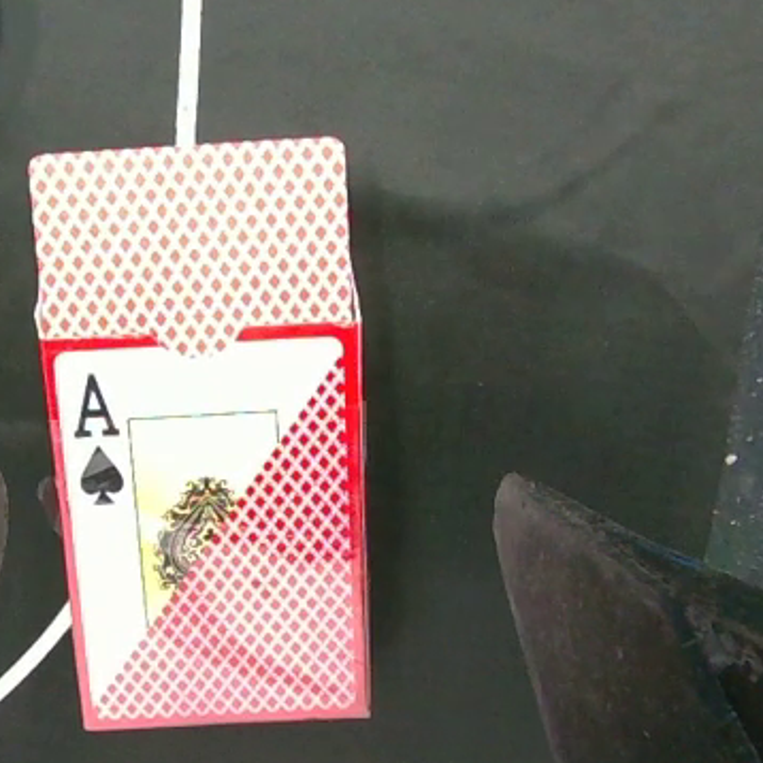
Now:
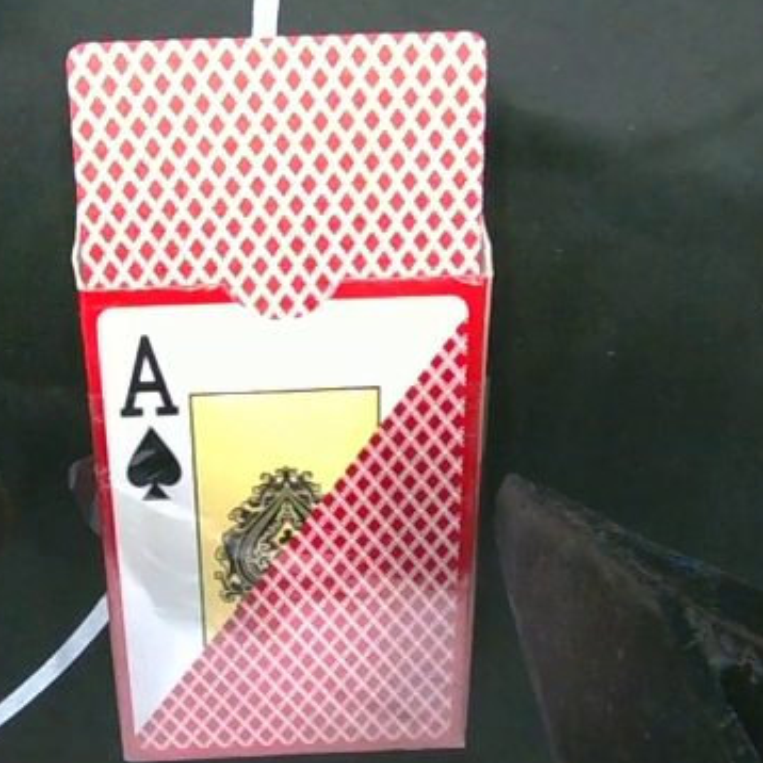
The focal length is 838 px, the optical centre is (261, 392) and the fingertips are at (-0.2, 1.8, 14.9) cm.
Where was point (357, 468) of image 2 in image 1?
[263, 477]
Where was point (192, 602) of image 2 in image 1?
[136, 590]
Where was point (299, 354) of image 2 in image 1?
[213, 385]
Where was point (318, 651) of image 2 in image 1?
[240, 631]
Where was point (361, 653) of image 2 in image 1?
[275, 633]
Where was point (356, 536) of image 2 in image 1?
[266, 533]
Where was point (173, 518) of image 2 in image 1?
[118, 520]
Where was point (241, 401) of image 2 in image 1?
[169, 424]
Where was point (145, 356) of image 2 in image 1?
[92, 390]
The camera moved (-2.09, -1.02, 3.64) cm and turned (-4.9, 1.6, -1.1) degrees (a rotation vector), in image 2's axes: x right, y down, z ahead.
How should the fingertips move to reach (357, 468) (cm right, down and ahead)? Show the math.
Match in image 1: (263, 477)
Lens distortion: small
Without the rotation = (263, 477) rotated by (4.9, -1.6, 1.1) degrees = (239, 405)
Shift in x = 239 - 357 = -118 px
Pixels from centre = 239 - 261 = -22 px
Depth = (focal length · move right - pixels from centre · move ahead) / shift = (838 · (-2.09) - (-22) · 3.64) / (-118) = (-1751.42 - (-80.08)) / (-118) = -1671.34 / (-118) = 14.2 cm
Right of the camera = (x - centre x) · depth / focal length = (357 - 261) · 14.2 / 838 = 1.6 cm
Down from the camera = (y - centre y) · depth / focal length = (468 - 392) · 14.2 / 838 = 1.3 cm
Offset = (right, down, depth) - fingertips = (1.6, 1.3, 14.2) - (-0.2, 1.8, 14.9) = (1.8, -0.5, -0.7) cm
Between the fingers? yes
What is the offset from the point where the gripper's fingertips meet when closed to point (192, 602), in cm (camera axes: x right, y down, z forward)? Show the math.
Match in image 1: (136, 590)
Lens distortion: small
Without the rotation = (136, 590) rotated by (4.9, -1.6, 1.1) degrees = (111, 514)
Shift in y = 514 - 602 = -88 px
Pixels from centre = 514 - 392 = 122 px
Depth = (focal length · move down - pixels from centre · move ahead) / shift = (838 · (-1.02) - 122 · 3.64) / (-88) = (-854.76 - 444.08) / (-88) = -1298.84 / (-88) = 14.8 cm
Right of the camera = (x - centre x) · depth / focal length = (192 - 261) · 14.8 / 838 = -1.2 cm
Down from the camera = (y - centre y) · depth / focal length = (602 - 392) · 14.8 / 838 = 3.7 cm
Offset = (right, down, depth) - fingertips = (-1.2, 3.7, 14.8) - (-0.2, 1.8, 14.9) = (-1.0, 1.9, -0.1) cm
Between the fingers? maybe
